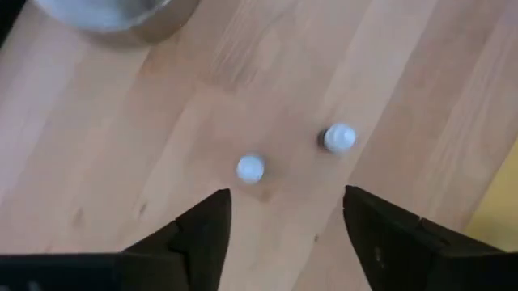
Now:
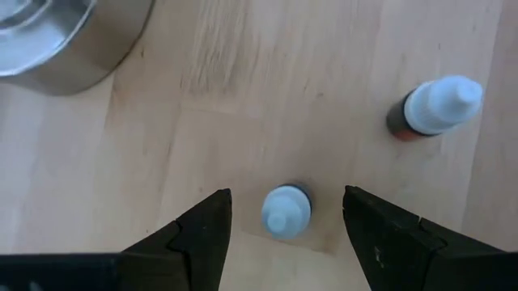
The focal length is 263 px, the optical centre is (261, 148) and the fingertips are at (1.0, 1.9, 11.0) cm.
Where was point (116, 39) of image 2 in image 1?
[163, 28]
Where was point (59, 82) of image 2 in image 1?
[110, 44]
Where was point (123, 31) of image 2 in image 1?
[169, 25]
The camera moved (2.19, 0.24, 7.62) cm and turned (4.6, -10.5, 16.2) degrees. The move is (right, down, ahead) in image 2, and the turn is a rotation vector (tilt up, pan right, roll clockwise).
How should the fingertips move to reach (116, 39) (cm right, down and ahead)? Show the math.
Match in image 1: (163, 28)
Lens distortion: small
Without the rotation = (163, 28) rotated by (-4.6, 10.5, -16.2) degrees = (193, 81)
Parallax in x = 193 − 116 = 77 px
Pixels from centre = 193 − 261 = -68 px
Depth = (focal length × move right − pixels from centre × move ahead) ÷ parallax = (263 × 2.19 − (-68) × 7.62) ÷ 77 = (575.97 − (-518.16)) ÷ 77 = 1094.13 ÷ 77 = 14.2 cm
Right of the camera = (x − centre x) × depth ÷ focal length = (116 − 261) × 14.2 ÷ 263 = -7.8 cm
Down from the camera = (y − centre y) × depth ÷ focal length = (39 − 148) × 14.2 ÷ 263 = -5.9 cm
From the fingertips = (right, down, depth) − fingertips = (-7.8, -5.9, 14.2) − (1.0, 1.9, 11.0) = (-8.8, -7.8, 3.2) cm
Would the fingertips close on that exact spot? no
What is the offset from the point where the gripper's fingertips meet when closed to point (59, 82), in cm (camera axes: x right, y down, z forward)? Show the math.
Match in image 1: (110, 44)
Lens distortion: small
Without the rotation = (110, 44) rotated by (-4.6, 10.5, -16.2) degrees = (153, 110)
Parallax in x = 153 − 59 = 94 px
Pixels from centre = 153 − 261 = -108 px
Depth = (focal length × move right − pixels from centre × move ahead) ÷ parallax = (263 × 2.19 − (-108) × 7.62) ÷ 94 = (575.97 − (-822.96)) ÷ 94 = 1398.93 ÷ 94 = 14.9 cm
Right of the camera ≈ -11.6 cm
Down from the camera ≈ -3.8 cm
From the fingertips = (right, down, depth) − fingertips = (-11.6, -3.8, 14.9) − (1.0, 1.9, 11.0) = (-12.6, -5.7, 3.9) cm
Would the fingertips close on that exact spot? no
